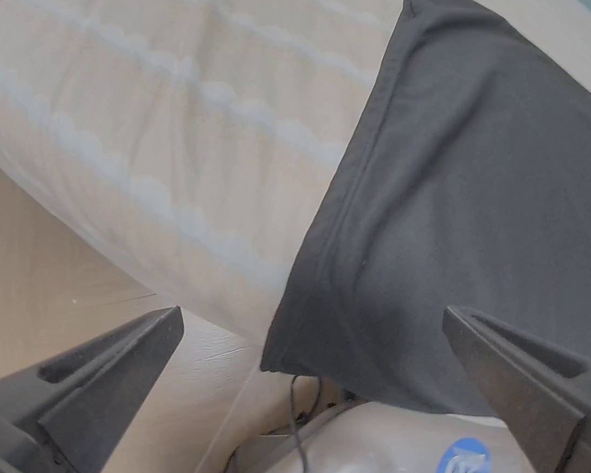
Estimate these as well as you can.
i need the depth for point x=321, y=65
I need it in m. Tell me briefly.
The range from the camera to point x=321, y=65 is 0.180m.
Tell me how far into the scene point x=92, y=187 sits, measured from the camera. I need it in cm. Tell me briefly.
The depth of point x=92, y=187 is 14.8cm.
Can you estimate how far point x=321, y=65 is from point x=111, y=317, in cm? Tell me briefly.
In the real scene, point x=111, y=317 and point x=321, y=65 are separated by 56.8cm, point to point.
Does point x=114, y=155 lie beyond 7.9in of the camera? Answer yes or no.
no
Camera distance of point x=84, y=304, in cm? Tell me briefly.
Point x=84, y=304 has a depth from the camera of 48.9cm.
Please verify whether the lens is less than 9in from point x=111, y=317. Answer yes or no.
no
